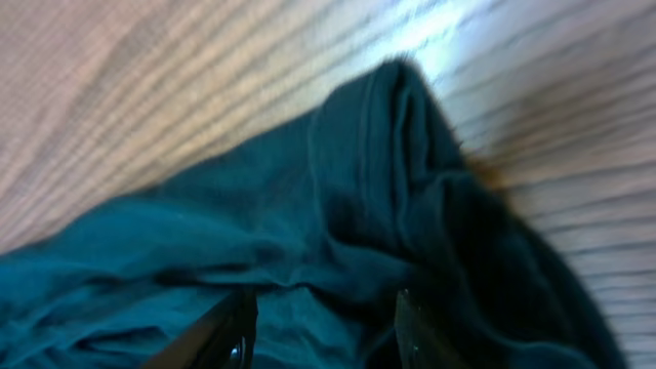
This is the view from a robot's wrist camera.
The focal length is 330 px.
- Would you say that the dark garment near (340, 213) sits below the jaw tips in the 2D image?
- no
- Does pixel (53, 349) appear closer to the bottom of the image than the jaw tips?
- yes
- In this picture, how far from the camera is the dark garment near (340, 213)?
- 5.2 in
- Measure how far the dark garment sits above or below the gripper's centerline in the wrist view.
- 0.2 in up
